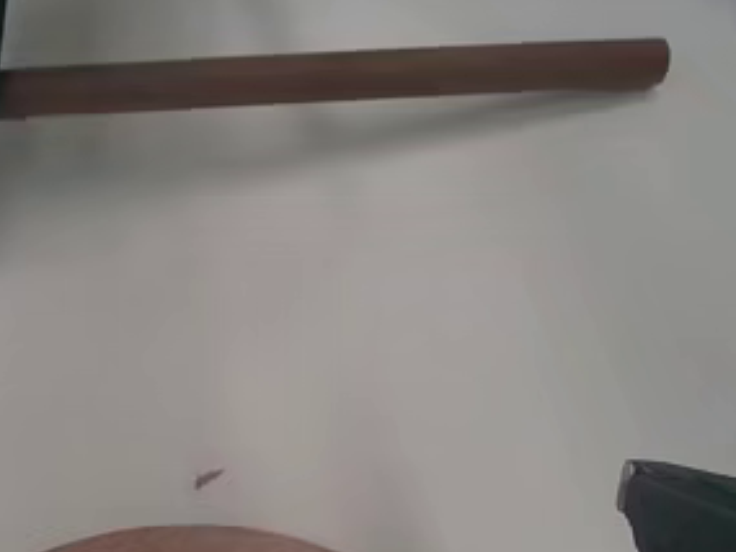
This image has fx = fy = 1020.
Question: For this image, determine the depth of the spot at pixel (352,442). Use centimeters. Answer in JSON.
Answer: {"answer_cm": 21}

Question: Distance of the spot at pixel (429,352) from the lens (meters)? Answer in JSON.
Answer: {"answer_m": 0.22}

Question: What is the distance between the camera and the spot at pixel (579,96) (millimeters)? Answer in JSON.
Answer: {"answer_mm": 278}

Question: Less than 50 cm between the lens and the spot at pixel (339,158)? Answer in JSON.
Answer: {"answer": true}

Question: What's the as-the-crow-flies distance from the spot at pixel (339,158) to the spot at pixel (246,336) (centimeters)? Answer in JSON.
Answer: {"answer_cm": 6}

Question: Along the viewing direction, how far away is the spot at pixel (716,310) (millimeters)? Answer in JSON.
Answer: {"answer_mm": 228}

